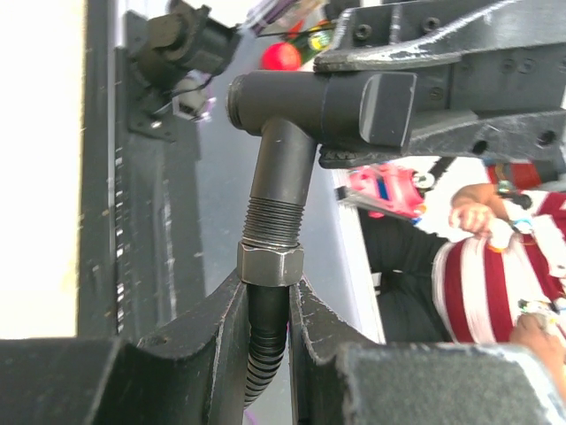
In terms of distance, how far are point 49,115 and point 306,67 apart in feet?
1.649

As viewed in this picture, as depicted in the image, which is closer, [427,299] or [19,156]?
[19,156]

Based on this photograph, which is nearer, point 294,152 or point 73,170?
point 294,152

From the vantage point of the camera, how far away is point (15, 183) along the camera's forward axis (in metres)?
0.329

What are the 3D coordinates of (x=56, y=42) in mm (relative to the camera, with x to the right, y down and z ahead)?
(-276, -205, 405)

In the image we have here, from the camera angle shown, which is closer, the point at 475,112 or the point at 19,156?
the point at 475,112

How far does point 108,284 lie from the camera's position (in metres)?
0.367

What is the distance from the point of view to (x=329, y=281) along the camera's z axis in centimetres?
67.6

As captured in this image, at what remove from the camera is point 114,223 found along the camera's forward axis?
1.291ft

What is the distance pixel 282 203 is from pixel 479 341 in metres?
1.077

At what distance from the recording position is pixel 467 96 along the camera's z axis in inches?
6.45

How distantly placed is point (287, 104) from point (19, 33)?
43.0 cm

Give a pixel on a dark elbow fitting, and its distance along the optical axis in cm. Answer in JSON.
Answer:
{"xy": [309, 101], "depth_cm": 10.8}

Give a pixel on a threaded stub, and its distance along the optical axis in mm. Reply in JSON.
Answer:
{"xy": [275, 222], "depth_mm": 115}

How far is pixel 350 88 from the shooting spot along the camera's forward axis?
0.340 ft

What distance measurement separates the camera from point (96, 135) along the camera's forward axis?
1.341ft

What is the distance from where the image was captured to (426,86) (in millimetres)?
167

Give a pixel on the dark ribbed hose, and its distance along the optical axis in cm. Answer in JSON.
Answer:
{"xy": [263, 346], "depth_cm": 12.0}

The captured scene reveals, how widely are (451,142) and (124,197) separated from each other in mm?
373

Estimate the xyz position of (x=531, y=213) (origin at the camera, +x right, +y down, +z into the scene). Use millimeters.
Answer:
(635, -4, 891)
